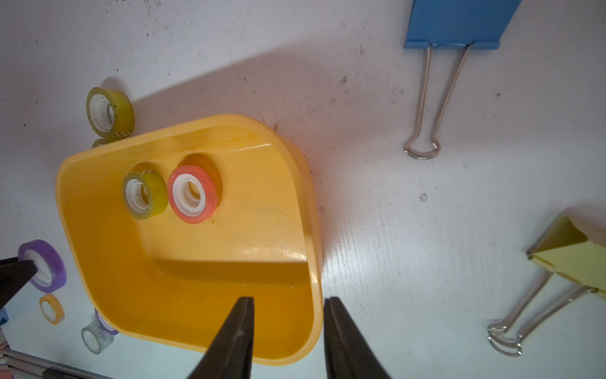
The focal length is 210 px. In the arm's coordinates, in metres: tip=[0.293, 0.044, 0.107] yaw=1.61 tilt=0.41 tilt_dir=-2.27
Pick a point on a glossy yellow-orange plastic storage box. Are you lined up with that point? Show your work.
Glossy yellow-orange plastic storage box: pixel (167, 273)
Spot straight below the gripper: (314, 268)
Offset right in the image ≈ -0.199 m
Offset up in the image ≈ -0.078 m
Image right, in the arm's axes = (cos(yaw), sin(yaw)) = (cos(1.61), sin(1.61)) = (-0.039, 0.999)
Image up, in the arm's axes = (-sin(yaw), cos(yaw)) = (-0.999, -0.039)
Move = offset right × image right + offset up × image up = -0.199 × (-0.039, 0.999) + (-0.078) × (-0.999, -0.039) = (0.086, -0.196) m
Target = tip + move = (0.293, 0.044) + (0.086, -0.196) = (0.379, -0.152) m
Distance to move = √(0.086² + (-0.196)²) = 0.214 m
Lined up (within 0.02 m)? 0.214 ≥ 0.02, so no
